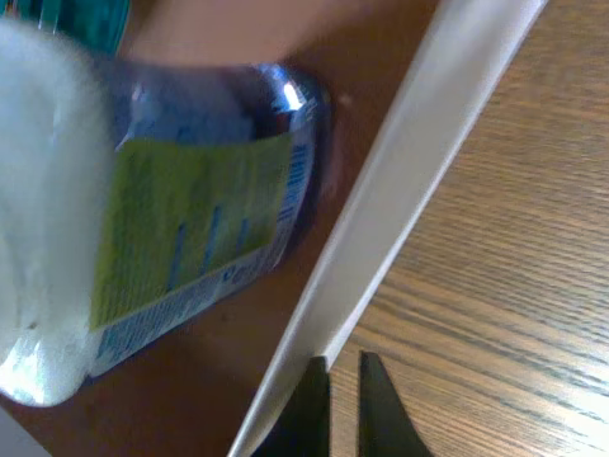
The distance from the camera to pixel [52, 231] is 7.3 centimetres.
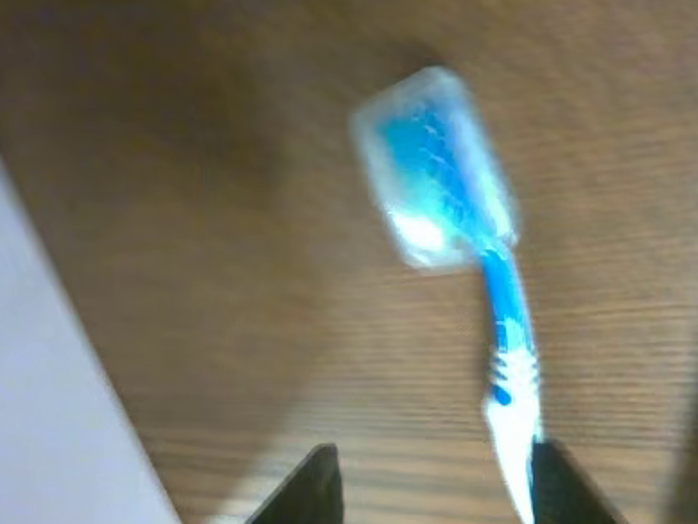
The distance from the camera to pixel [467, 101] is 11.8 centimetres.
